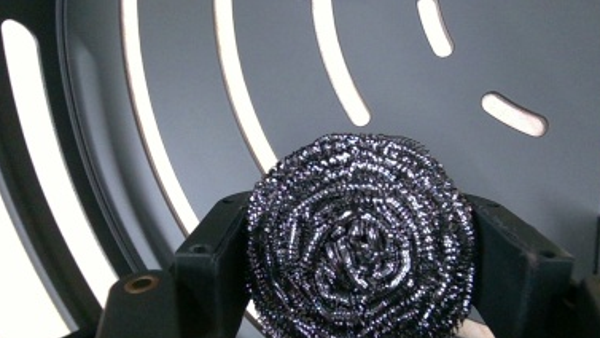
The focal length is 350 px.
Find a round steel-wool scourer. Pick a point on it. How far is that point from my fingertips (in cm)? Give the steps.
Where the fingertips would meet: pixel (348, 209), depth ≈ 11.2 cm
Round steel-wool scourer: pixel (362, 225), depth ≈ 7.6 cm
Ahead = object depth − fingertip depth = 7.6 − 11.2 = -3.6 cm
Right of the fingertips ≈ 0.0 cm
Down from the fingertips ≈ 0.1 cm
Distance = √(ahead² + right² + down²) = √((-3.6)² + 0.0² + 0.1²) = 3.6 cm
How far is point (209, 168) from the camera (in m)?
0.140
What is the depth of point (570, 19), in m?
0.128
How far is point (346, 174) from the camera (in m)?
0.078
